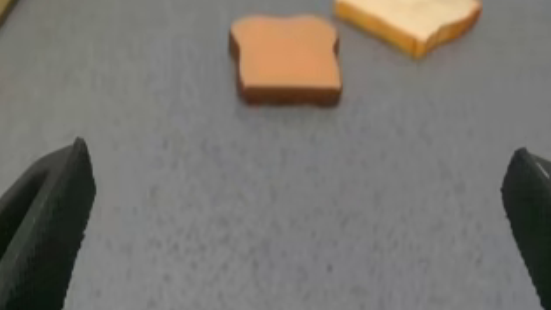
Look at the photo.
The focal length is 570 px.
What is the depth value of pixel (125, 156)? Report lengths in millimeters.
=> 401 mm
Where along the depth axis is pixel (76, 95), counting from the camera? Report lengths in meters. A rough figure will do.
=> 0.45 m
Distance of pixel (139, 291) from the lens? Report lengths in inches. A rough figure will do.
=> 12 in
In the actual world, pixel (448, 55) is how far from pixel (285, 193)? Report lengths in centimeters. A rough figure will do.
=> 25 cm
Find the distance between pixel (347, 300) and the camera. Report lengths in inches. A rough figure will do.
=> 13 in
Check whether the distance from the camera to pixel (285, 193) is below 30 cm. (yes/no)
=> No
